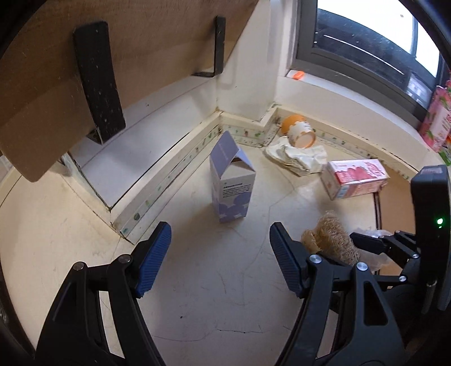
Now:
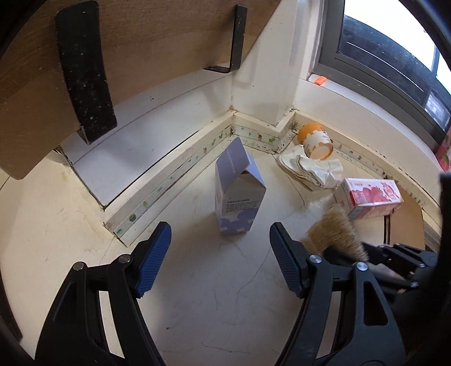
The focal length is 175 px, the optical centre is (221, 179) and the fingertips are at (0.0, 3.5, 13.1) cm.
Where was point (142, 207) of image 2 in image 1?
[144, 206]
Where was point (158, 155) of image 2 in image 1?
[155, 157]
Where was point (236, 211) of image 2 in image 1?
[232, 196]
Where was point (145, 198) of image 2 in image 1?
[146, 197]
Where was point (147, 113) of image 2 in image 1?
[143, 119]
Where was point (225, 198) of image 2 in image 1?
[221, 184]
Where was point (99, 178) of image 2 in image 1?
[104, 180]
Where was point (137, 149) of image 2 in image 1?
[137, 151]
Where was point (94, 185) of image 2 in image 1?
[100, 187]
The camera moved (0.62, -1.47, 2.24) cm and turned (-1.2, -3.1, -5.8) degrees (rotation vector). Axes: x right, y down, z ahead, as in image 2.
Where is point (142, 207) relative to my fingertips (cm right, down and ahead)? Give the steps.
In image 1: (144, 206)
Lens distortion: small
With the camera's turn undone = (144, 206) rotated by (1.2, 3.1, 5.8) degrees = (153, 194)
Disparity in y = 194 − 207 = -13 px
Pixels from centre = 194 − 179 = 15 px
Depth = (focal length × move down − pixels from centre × move ahead) ÷ disparity = (175 × (-1.47) − 15 × 2.24) ÷ (-13) = (-257.25 − 33.6) ÷ (-13) = -290.85 ÷ (-13) = 22.4 cm
Right of the camera ≈ -11.1 cm
Down from the camera ≈ 3.9 cm
From the fingertips = (right, down, depth) − fingertips = (-11.1, 3.9, 22.4) − (0.0, 3.5, 13.1) = (-11.1, 0.4, 9.3) cm
Would the fingertips close on that exact spot? no
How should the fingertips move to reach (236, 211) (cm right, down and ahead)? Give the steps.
In image 1: (232, 196)
Lens distortion: small
With the camera's turn undone = (232, 196) rotated by (1.2, 3.1, 5.8) degrees = (240, 194)
Disparity in y = 194 − 211 = -17 px
Pixels from centre = 194 − 179 = 15 px
Depth = (focal length × move down − pixels from centre × move ahead) ÷ disparity = (175 × (-1.47) − 15 × 2.24) ÷ (-17) = (-257.25 − 33.6) ÷ (-17) = -290.85 ÷ (-17) = 17.1 cm
Right of the camera = (x − centre x) × depth ÷ focal length = (236 − 221) × 17.1 ÷ 175 = 1.5 cm
Down from the camera = (y − centre y) × depth ÷ focal length = (211 − 179) × 17.1 ÷ 175 = 3.1 cm
From the fingertips = (right, down, depth) − fingertips = (1.5, 3.1, 17.1) − (0.0, 3.5, 13.1) = (1.5, -0.4, 4.0) cm
Would the fingertips close on that exact spot? no
